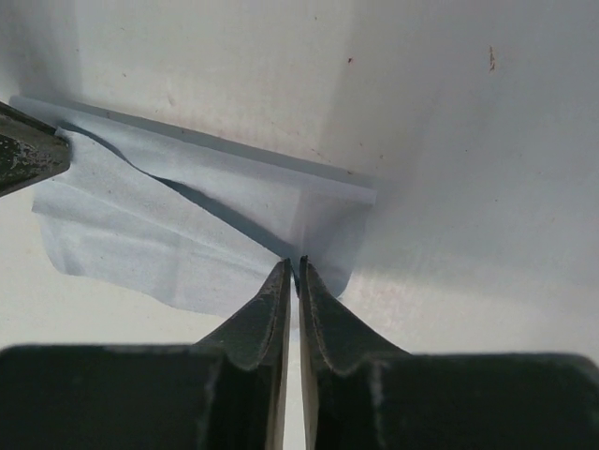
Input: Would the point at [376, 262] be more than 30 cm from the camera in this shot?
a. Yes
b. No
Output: b
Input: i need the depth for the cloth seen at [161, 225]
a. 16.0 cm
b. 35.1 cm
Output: a
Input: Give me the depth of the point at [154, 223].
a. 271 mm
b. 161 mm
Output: b
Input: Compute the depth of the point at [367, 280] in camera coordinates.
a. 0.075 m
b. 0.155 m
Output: b
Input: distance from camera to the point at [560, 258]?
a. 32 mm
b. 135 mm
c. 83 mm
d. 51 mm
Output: b
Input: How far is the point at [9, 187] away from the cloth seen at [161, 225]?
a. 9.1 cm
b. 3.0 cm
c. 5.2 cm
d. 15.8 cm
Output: c
